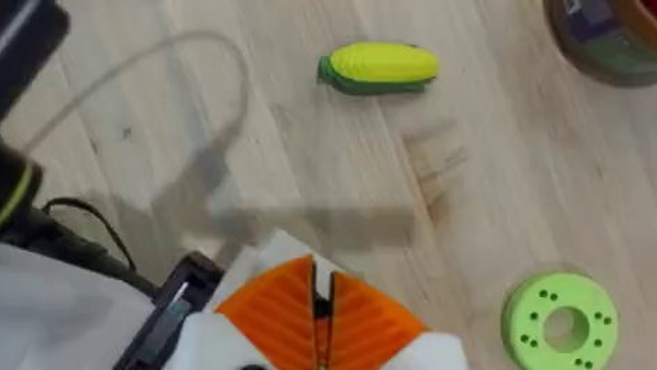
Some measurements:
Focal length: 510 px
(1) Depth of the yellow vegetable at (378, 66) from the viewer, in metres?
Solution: Close to 0.371 metres.
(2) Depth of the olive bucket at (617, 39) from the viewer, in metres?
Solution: Close to 0.352 metres.
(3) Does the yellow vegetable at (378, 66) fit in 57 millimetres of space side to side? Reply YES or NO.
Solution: YES
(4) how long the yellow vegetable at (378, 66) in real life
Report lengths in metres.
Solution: close to 0.090 metres
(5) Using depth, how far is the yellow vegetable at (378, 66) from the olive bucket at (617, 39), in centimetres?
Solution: ~16.3 centimetres
